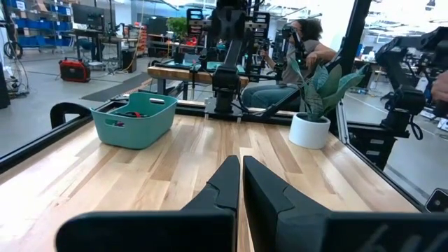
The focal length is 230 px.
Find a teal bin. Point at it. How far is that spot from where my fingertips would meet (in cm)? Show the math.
Where the fingertips would meet: pixel (246, 167), depth: about 11.0 cm
Teal bin: pixel (128, 132), depth: about 47.5 cm
Ahead = object depth - fingertip depth = 47.5 - 11.0 = 36.5 cm
Right of the fingertips: about -21.4 cm
Down from the fingertips: about -0.9 cm
Total distance = sqrt(ahead^2 + right^2 + down^2) = sqrt(36.5^2 + (-21.4)^2 + (-0.9)^2) = 42.3 cm
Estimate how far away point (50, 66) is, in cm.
498.8
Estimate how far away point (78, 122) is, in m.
0.57
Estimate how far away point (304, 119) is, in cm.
63.5
